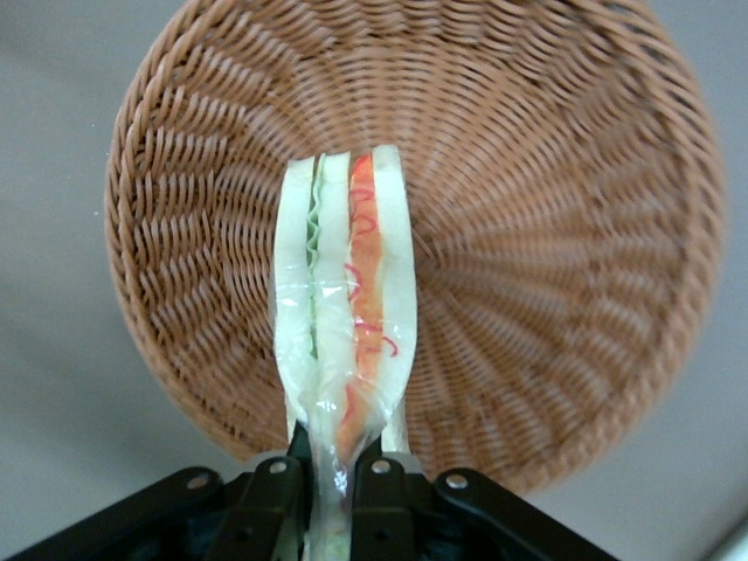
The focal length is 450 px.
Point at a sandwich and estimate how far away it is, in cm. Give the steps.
Pixel: (345, 338)
Edge pixels: (275, 354), (415, 352)
Apparent span = sqrt((415 - 275)^2 + (354 - 352)^2) = 140 px
True span: about 4.4 cm
Depth = focal length * true span / apparent span = 450 * 4.4 / 140 = 14.1 cm
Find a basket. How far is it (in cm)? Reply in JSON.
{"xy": [549, 234], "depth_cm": 24.4}
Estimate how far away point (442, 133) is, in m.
0.237
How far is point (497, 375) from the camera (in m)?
0.272
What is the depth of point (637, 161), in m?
0.208
